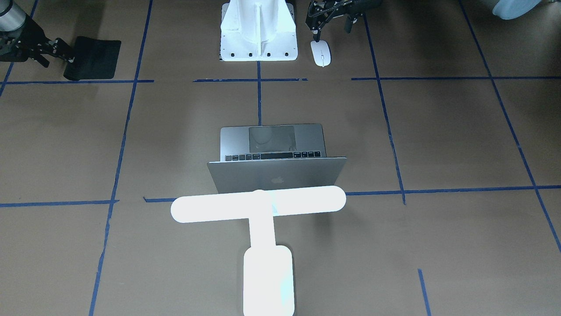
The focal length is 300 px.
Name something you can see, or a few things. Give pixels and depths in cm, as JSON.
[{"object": "white computer mouse", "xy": [321, 50], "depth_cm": 102.7}, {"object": "black mouse pad", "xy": [90, 58], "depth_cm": 100.2}, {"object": "grey laptop", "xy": [258, 156], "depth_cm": 87.3}, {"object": "white desk lamp", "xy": [268, 282], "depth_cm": 42.7}, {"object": "blue tape line", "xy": [259, 98], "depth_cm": 96.5}]
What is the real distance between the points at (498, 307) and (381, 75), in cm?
73.6
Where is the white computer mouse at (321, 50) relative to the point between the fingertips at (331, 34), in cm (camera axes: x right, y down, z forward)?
0.6, -5.2, 25.1
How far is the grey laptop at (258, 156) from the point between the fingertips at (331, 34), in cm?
37.9
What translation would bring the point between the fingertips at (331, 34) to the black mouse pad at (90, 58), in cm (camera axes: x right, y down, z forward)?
-76.1, -1.5, 22.5
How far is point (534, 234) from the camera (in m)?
0.821
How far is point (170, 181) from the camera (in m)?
0.844
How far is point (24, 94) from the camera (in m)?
0.930
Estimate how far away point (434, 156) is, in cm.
91.3
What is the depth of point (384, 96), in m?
0.997
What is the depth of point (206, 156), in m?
0.882
